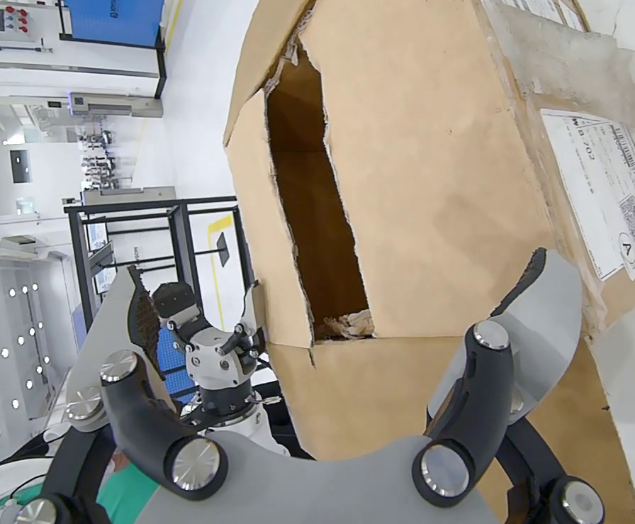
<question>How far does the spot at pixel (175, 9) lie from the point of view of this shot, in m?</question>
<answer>approx. 3.49 meters</answer>
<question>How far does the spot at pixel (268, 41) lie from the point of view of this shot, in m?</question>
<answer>approx. 0.26 meters</answer>
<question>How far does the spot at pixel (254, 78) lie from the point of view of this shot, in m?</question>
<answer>approx. 0.29 meters</answer>
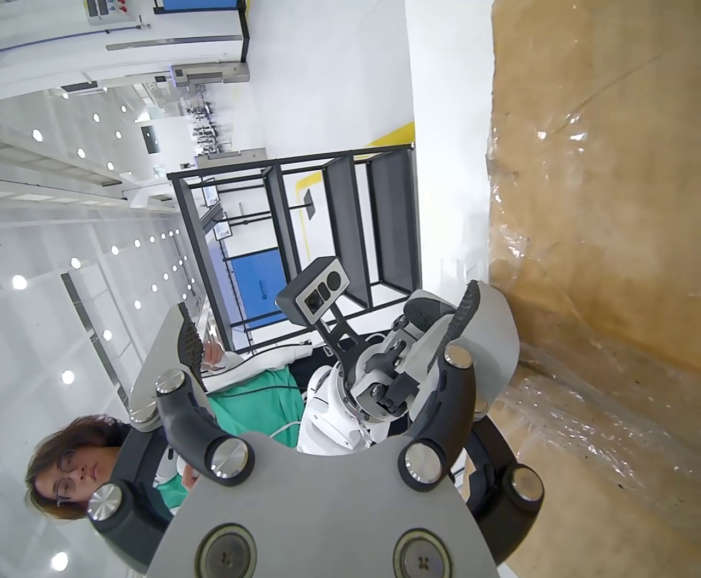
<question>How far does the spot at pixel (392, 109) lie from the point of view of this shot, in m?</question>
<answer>approx. 1.32 meters</answer>
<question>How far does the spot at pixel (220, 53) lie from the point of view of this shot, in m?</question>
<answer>approx. 3.62 meters</answer>
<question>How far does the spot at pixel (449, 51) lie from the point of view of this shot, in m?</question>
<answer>approx. 0.23 meters</answer>
